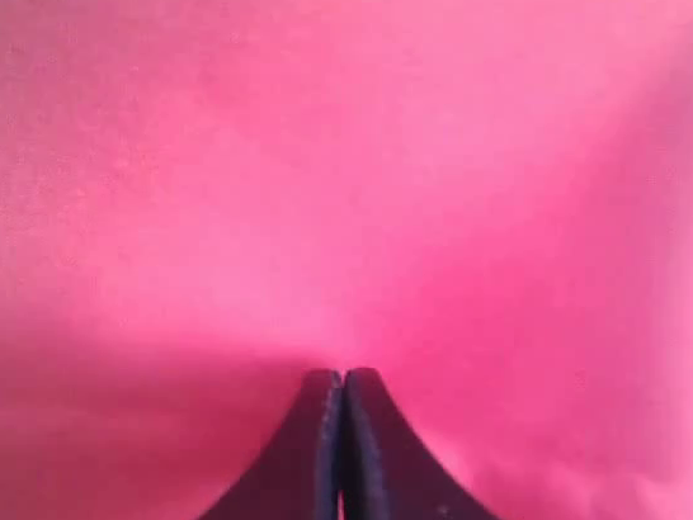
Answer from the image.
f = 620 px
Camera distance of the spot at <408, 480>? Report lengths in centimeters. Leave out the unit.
8.0
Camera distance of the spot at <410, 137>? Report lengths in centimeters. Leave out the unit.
12.3
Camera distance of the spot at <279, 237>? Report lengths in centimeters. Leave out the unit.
12.2
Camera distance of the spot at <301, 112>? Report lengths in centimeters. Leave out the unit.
12.0
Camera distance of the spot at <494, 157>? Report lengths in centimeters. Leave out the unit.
12.6
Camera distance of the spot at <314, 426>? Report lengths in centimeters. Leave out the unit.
9.3
